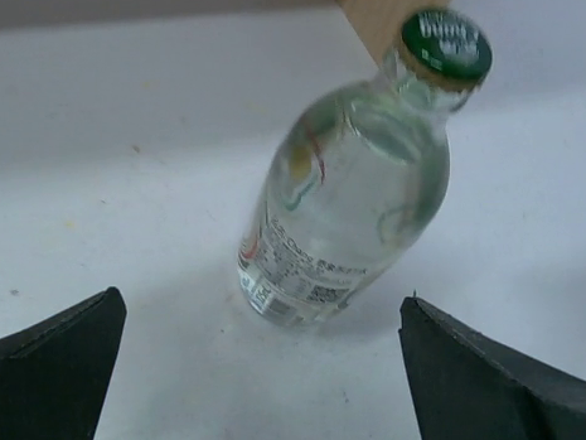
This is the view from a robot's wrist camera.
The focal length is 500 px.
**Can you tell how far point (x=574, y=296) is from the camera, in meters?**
approximately 0.326m

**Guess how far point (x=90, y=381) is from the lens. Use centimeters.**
approximately 12.2cm

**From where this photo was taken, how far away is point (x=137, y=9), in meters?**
approximately 0.347m

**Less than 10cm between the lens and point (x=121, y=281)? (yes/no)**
no

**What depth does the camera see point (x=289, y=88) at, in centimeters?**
approximately 34.8cm

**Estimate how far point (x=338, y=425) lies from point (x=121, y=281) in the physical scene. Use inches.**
approximately 5.2in

